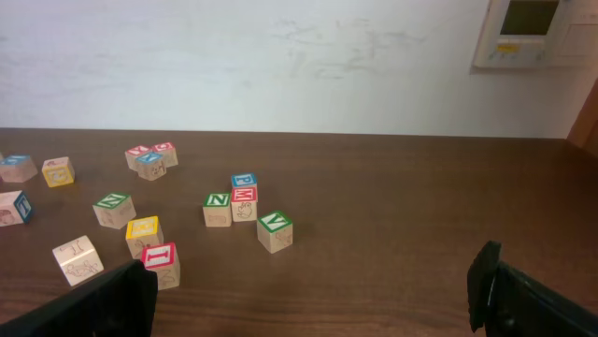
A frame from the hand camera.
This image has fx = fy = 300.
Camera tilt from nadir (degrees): 61
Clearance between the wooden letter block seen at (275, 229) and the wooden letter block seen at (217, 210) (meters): 0.043
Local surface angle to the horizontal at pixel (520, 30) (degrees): 88
